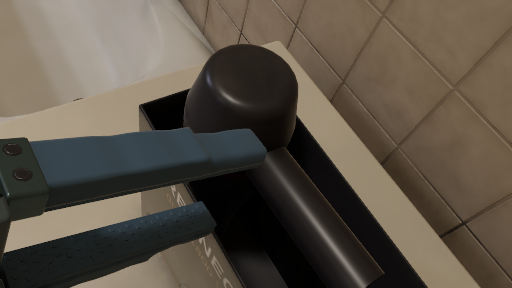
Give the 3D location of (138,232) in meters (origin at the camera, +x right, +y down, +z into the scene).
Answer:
(-0.056, 0.042, 0.192)

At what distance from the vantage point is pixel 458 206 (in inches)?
24.12

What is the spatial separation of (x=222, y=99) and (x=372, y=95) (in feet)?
1.607

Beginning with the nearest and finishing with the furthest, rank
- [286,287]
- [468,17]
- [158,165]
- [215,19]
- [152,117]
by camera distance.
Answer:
[158,165]
[152,117]
[286,287]
[468,17]
[215,19]

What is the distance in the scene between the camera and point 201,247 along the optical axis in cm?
29.4

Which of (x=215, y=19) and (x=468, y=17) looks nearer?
(x=468, y=17)

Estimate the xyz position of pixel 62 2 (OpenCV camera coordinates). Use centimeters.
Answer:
(-75.8, -55.5, 158.7)

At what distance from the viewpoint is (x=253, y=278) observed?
46.2 cm

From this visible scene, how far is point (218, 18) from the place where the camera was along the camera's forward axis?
1021mm

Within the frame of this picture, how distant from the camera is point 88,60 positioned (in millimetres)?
1466

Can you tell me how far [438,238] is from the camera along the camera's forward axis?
1.807ft

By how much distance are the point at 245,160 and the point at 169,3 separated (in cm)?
109.5

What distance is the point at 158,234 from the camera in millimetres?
196

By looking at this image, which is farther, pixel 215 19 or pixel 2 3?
pixel 2 3

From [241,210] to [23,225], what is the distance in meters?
0.243

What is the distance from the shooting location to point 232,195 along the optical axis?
0.315 m

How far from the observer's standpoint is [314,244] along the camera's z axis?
0.790 ft

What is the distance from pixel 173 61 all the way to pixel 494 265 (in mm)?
823

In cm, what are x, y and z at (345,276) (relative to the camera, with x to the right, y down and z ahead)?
(5.1, 7.5, 22.9)

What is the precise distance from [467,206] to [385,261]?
0.371 meters

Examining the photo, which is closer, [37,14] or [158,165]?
[158,165]

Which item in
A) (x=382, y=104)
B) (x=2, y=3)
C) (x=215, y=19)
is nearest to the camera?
(x=382, y=104)

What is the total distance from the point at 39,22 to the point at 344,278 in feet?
5.347
